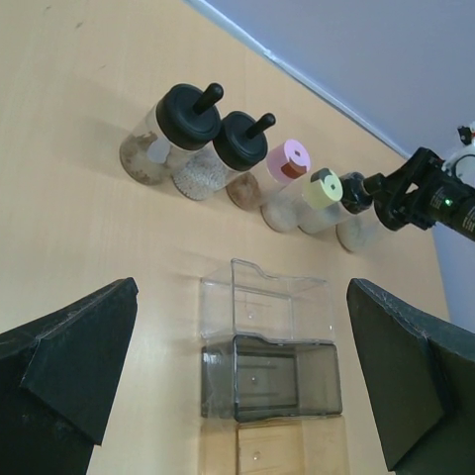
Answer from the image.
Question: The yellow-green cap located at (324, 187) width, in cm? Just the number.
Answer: 5.5

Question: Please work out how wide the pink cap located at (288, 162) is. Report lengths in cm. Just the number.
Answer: 5.4

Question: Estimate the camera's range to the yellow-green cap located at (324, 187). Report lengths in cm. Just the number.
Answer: 49.2

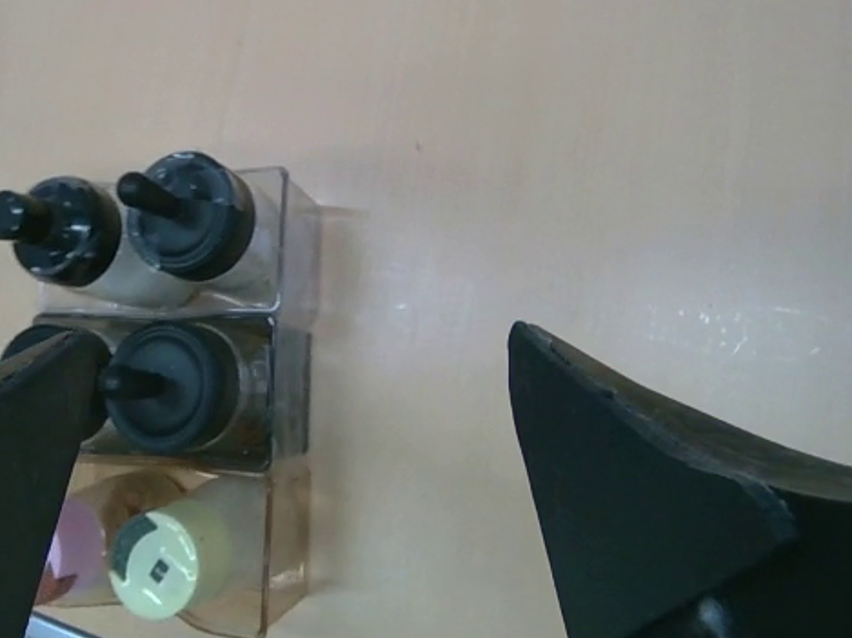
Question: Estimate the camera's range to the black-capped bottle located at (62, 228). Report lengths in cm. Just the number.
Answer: 36.2

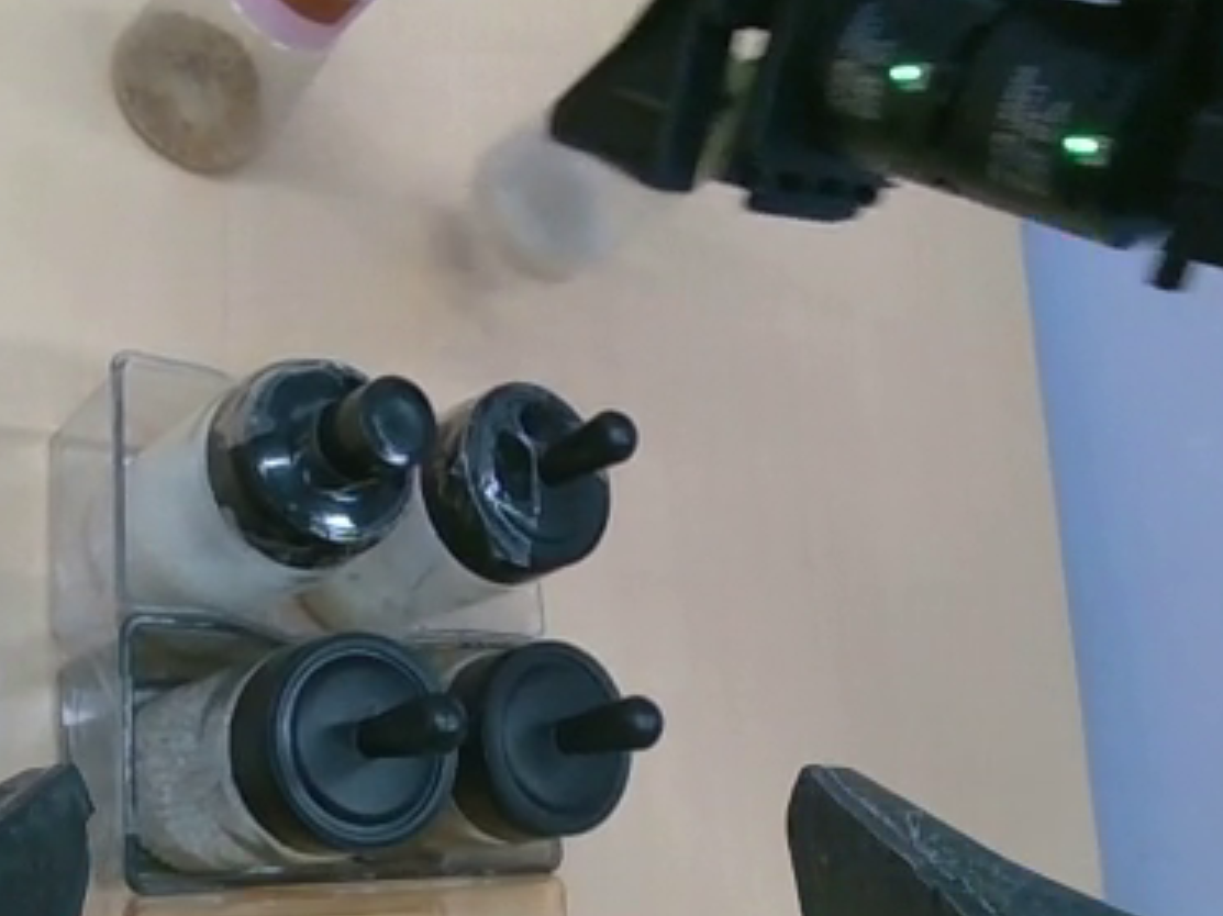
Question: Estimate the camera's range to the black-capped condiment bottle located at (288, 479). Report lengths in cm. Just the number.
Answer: 34.8

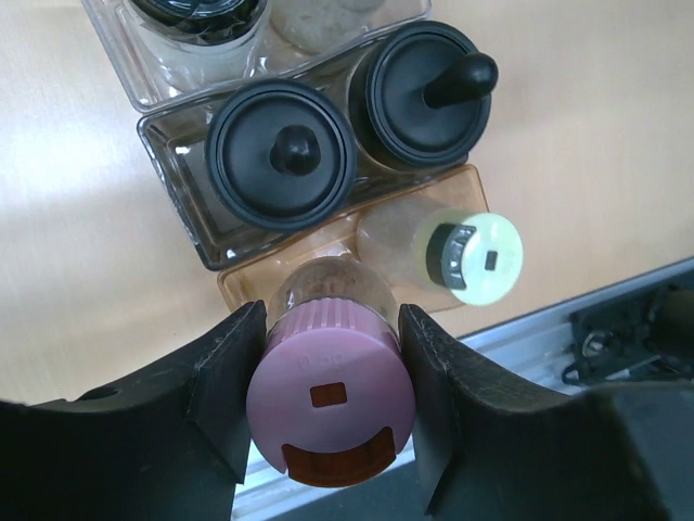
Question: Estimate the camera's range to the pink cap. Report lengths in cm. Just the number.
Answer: 11.0

